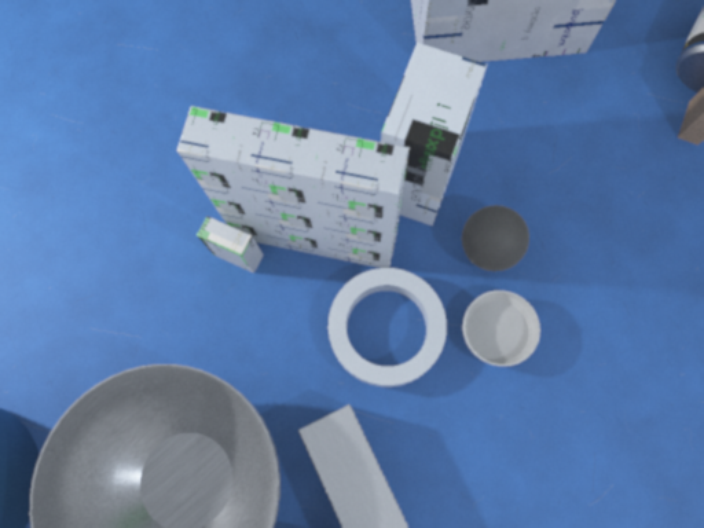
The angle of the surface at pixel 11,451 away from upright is 1°.
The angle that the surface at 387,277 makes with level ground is 1°.
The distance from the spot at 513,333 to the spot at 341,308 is 16.3 centimetres.
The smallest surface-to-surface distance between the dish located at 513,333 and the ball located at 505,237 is 1.8 centimetres.
